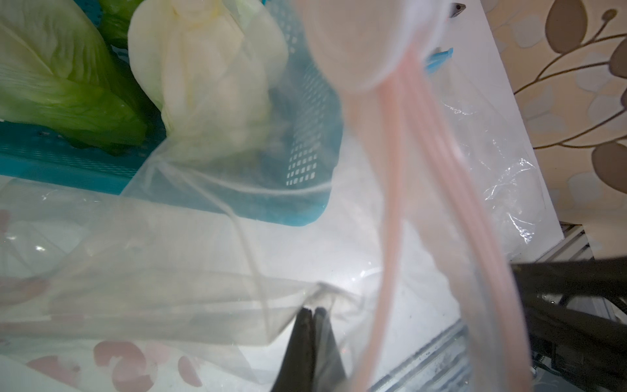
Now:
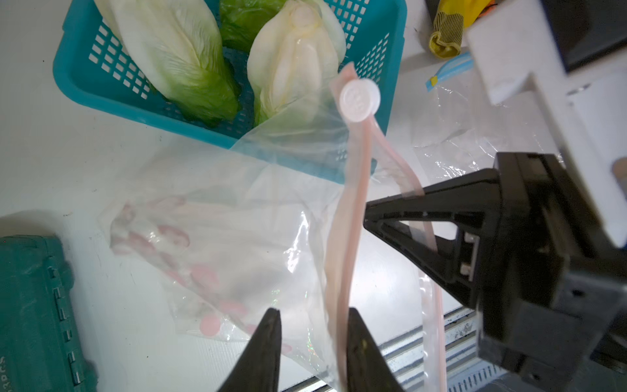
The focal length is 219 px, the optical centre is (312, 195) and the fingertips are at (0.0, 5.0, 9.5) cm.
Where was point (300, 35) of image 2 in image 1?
[188, 26]
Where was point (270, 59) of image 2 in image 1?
[157, 62]
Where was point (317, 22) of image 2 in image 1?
[215, 8]
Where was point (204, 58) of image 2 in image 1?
[63, 63]
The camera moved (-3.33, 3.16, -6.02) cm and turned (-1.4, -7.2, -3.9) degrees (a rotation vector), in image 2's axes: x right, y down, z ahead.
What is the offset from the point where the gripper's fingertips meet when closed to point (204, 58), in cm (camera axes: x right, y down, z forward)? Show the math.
In image 1: (63, 63)
Lens distortion: small
Without the rotation = (63, 63) rotated by (1.4, 7.2, 3.9) degrees = (124, 58)
Parallax in x = 124 - 204 = -80 px
Pixels from centre = 124 - 312 = -188 px
Depth = (focal length * move right - pixels from centre * move ahead) / parallax = (219 * (-3.33) - (-188) * (-6.02)) / (-80) = (-729.27 - 1131.76) / (-80) = -1861.03 / (-80) = 23.3 cm
Right of the camera: about -11.5 cm
Down from the camera: about -13.8 cm
From the fingertips = (right, down, depth) - fingertips = (-11.5, -13.8, 23.3) - (0.0, 5.0, 9.5) = (-11.5, -18.8, 13.8) cm
Would the fingertips close on that exact spot? no
